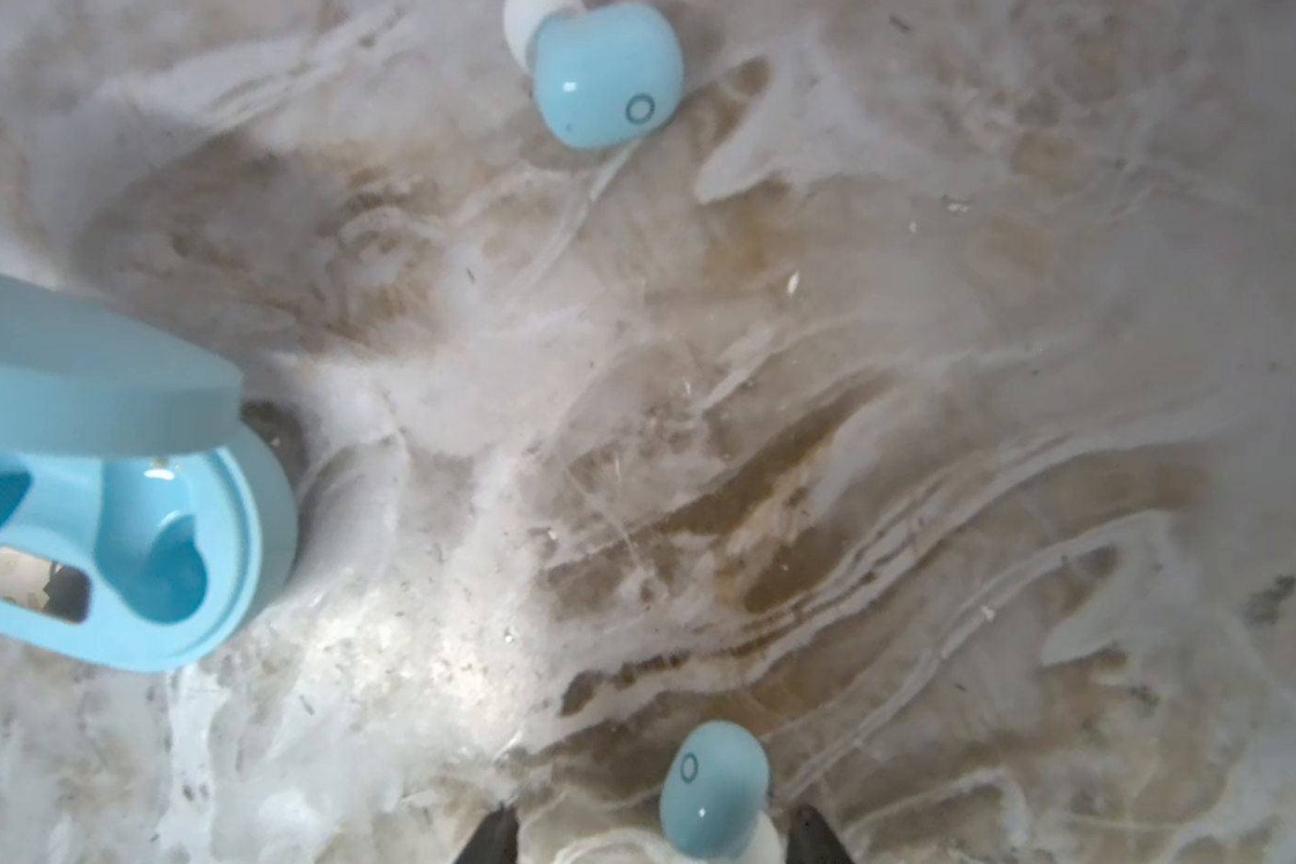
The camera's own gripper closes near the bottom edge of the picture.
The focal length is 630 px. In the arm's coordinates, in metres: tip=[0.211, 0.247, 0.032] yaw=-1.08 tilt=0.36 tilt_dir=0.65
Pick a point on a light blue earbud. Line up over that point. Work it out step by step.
Light blue earbud: at (607, 60)
Going straight down, the gripper lands at: (661, 794)
Error right in the picture ≈ -0.007 m
Error up in the picture ≈ 0.106 m
Picture right, in the arm's axes = (cos(yaw), sin(yaw)) = (cos(-1.08), sin(-1.08)) = (0.471, -0.882)
Picture up, in the arm's axes = (-sin(yaw), cos(yaw)) = (0.882, 0.471)
Move = error right · picture right + error up · picture up = -0.007 · (0.471, -0.882) + 0.106 · (0.882, 0.471) = (0.090, 0.056) m
Goal = tip + move = (0.211, 0.247) + (0.090, 0.056) = (0.301, 0.303) m
Distance to move = √(0.090² + 0.056²) = 0.106 m
Lined up already (within 0.02 m)? 0.106 ≥ 0.02, so no
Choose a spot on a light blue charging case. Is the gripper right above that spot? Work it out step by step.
Light blue charging case: at (61, 440)
Going straight down, the gripper lands at: (661, 794)
Error right in the picture ≈ -0.058 m
Error up in the picture ≈ 0.058 m
Picture right, in the arm's axes = (cos(yaw), sin(yaw)) = (cos(-1.08), sin(-1.08)) = (0.471, -0.882)
Picture up, in the arm's axes = (-sin(yaw), cos(yaw)) = (0.882, 0.471)
Move = error right · picture right + error up · picture up = -0.058 · (0.471, -0.882) + 0.058 · (0.882, 0.471) = (0.024, 0.078) m
Goal = tip + move = (0.211, 0.247) + (0.024, 0.078) = (0.235, 0.325) m
Distance to move = √(0.024² + 0.078²) = 0.082 m
Lined up (within 0.02 m)? 0.082 ≥ 0.02, so no
